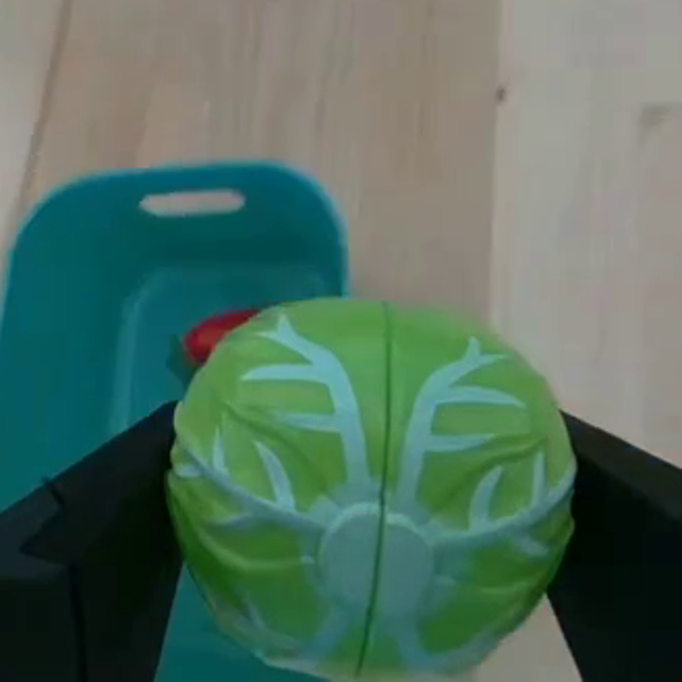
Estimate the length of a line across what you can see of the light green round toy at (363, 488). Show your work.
Real size ≈ 4.8 cm
Endpoints: (168, 488), (571, 488)
Apparent size = 571 − 168 = 403 px
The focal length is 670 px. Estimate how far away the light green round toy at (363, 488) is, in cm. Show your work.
Distance = focal length × real size ÷ apparent size = 670 × 4.8 ÷ 403 = 8.0 cm
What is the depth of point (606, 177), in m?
0.24
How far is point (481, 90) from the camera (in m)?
0.26
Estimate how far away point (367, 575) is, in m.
0.07
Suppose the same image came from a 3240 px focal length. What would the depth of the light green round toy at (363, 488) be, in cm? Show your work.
Distance = focal length × real size ÷ apparent size = 3240 × 4.8 ÷ 403 = 38.6 cm
